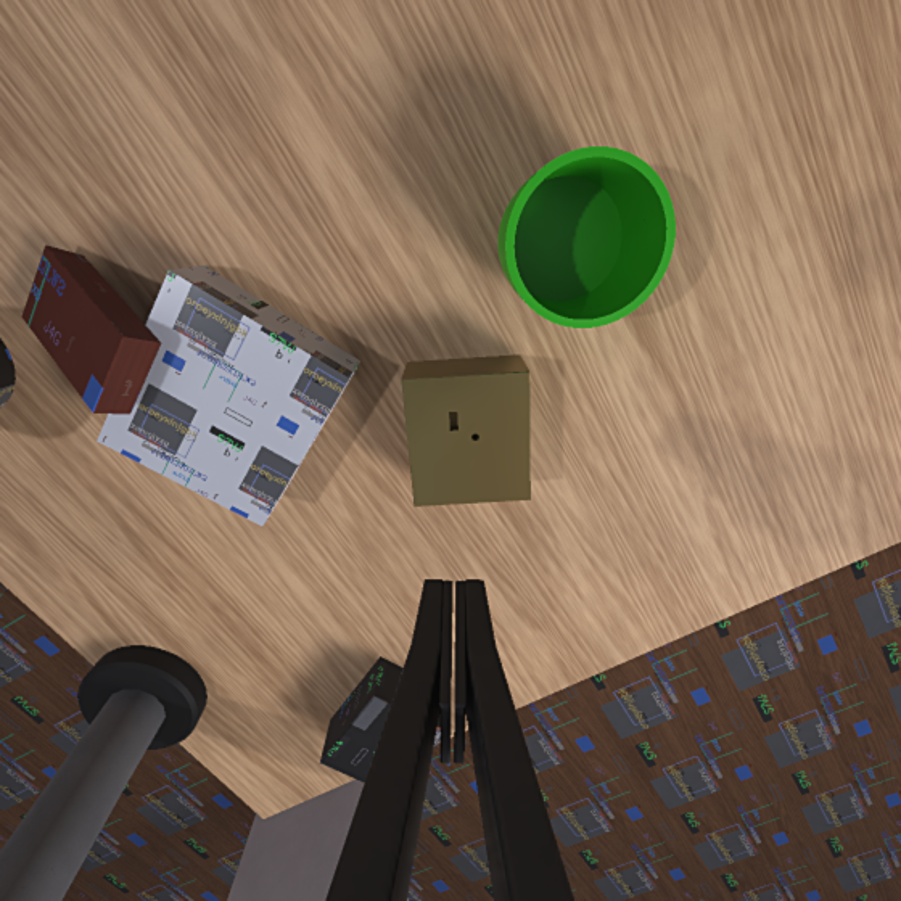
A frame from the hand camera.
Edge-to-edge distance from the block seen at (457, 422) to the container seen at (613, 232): 3 centimeters
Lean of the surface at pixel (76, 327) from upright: 55 deg
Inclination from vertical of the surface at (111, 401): 35 deg
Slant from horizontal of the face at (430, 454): 0 deg
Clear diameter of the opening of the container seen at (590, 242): 7 centimeters
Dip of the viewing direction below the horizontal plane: 68 deg
